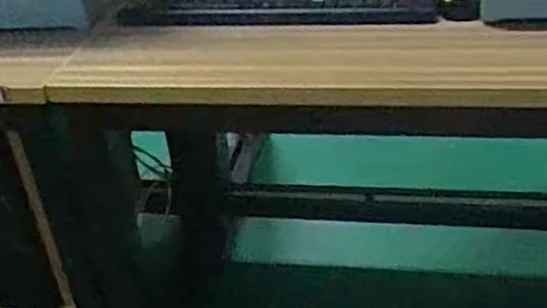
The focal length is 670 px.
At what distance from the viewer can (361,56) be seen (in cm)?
94.4

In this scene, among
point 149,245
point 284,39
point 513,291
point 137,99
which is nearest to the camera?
point 137,99

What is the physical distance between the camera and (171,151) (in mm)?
1612

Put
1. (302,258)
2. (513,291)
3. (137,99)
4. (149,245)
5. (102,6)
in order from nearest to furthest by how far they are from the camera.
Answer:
(137,99) < (102,6) < (513,291) < (149,245) < (302,258)

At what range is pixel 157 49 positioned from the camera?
99.4 centimetres

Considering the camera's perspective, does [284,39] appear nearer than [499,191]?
Yes

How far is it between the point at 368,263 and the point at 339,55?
3.172ft

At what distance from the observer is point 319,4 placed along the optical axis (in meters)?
1.032

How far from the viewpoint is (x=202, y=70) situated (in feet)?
3.043

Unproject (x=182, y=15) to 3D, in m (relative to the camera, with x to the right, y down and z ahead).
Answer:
(-0.146, -0.222, 1.071)

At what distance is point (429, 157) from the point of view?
72.27 inches

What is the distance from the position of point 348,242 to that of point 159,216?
0.517 m

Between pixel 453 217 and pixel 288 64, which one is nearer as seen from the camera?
pixel 288 64

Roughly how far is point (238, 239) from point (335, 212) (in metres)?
0.270

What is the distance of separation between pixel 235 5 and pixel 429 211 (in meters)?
0.944

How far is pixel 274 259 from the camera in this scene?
1.783 m

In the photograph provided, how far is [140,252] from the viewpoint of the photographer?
5.322 feet

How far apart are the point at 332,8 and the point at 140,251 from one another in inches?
34.09

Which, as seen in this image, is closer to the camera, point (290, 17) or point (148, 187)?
point (290, 17)

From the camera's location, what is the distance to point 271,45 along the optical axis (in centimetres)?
98.1

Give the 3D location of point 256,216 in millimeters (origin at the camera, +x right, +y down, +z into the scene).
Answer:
(-48, 170, 1829)

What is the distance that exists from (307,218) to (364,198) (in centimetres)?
16.5

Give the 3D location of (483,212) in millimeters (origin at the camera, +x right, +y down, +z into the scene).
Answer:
(553, 156, 1785)
